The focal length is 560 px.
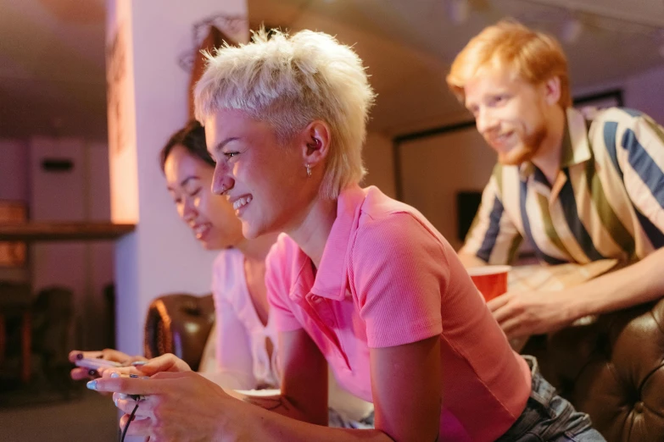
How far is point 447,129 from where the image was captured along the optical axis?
69.9 inches

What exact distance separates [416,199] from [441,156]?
0.60 ft

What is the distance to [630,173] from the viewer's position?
111 cm

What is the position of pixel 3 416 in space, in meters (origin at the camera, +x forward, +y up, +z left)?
(1.22, -0.43, 0.71)

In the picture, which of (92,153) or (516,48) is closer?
(516,48)

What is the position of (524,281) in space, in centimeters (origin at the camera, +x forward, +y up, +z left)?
(127, -14, -44)

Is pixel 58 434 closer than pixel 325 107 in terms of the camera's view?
No

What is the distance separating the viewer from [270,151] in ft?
2.37

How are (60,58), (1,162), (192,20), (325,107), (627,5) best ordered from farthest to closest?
1. (1,162)
2. (60,58)
3. (627,5)
4. (192,20)
5. (325,107)

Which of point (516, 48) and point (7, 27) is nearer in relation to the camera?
point (516, 48)

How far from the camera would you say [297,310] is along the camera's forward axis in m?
0.85

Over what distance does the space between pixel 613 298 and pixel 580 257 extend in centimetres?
23

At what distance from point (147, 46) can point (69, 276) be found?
14.7 ft

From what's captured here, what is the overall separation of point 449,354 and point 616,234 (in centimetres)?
66

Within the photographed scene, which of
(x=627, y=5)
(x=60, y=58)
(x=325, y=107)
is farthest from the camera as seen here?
(x=60, y=58)

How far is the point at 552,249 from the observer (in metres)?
1.30

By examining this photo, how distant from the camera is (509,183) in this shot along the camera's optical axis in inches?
53.2

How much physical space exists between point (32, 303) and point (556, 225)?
3695mm

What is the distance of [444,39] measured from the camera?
1.86m

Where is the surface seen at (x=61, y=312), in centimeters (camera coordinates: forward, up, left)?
(381, -63, 184)

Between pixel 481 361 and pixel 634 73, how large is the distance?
1202 mm

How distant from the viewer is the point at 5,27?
1758 millimetres

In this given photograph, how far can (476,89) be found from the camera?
1.20 m
